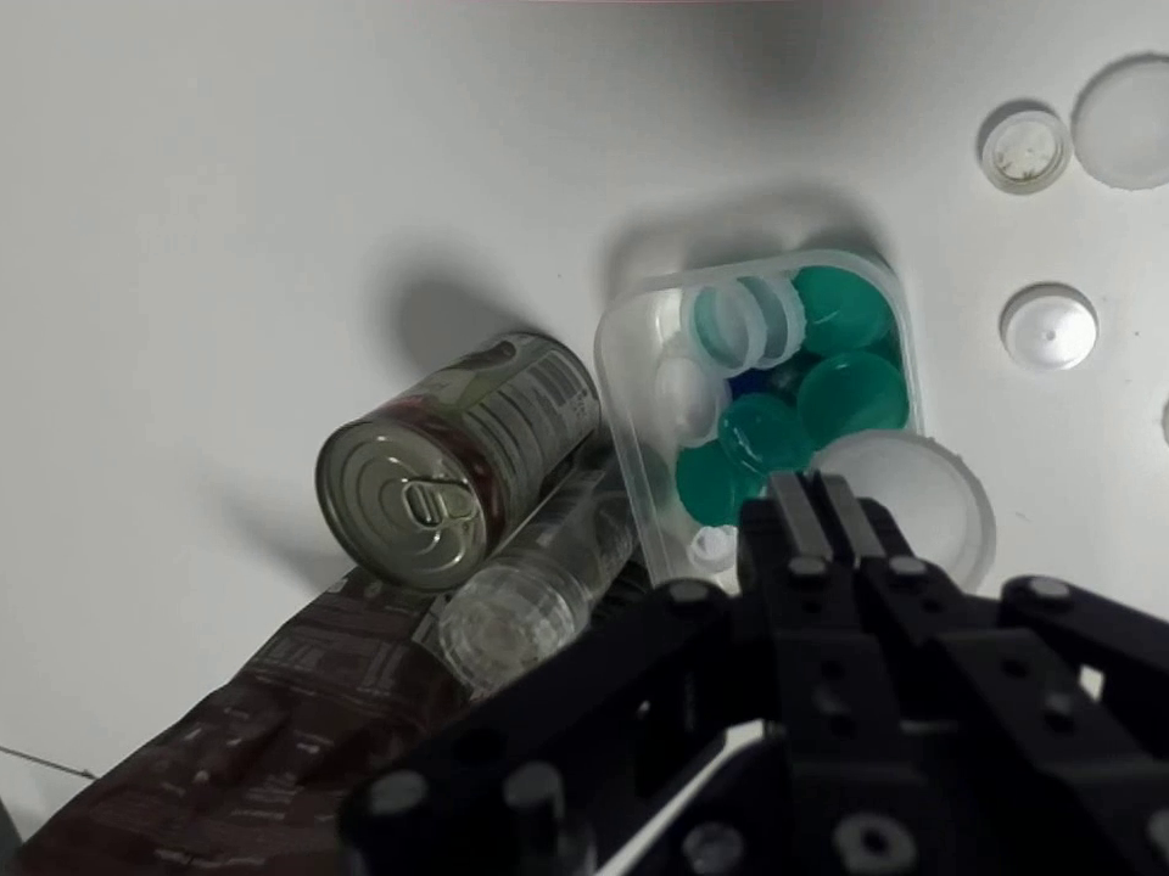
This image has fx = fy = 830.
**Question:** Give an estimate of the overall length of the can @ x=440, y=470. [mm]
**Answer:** 127 mm.

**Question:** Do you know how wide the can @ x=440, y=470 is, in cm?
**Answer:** 6.6 cm.

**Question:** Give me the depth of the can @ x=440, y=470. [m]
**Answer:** 0.300 m.

